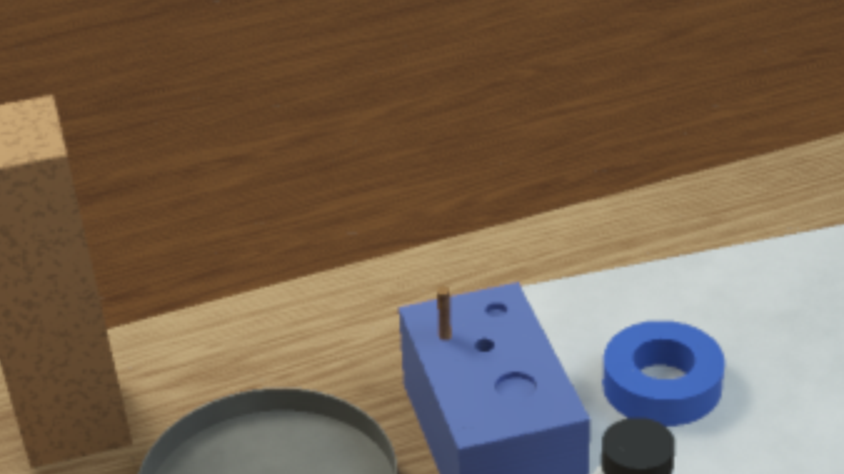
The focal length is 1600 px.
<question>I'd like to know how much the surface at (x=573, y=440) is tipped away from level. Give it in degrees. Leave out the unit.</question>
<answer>90</answer>
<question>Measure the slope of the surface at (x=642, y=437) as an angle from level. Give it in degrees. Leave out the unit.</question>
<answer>0</answer>
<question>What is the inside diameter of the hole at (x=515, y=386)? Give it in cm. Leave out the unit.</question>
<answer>2.0</answer>
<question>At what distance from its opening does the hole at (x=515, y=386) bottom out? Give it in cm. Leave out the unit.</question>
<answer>0.4</answer>
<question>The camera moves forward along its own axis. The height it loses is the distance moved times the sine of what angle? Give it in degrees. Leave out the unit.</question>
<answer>37</answer>
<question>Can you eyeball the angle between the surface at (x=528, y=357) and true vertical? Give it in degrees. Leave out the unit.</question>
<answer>90</answer>
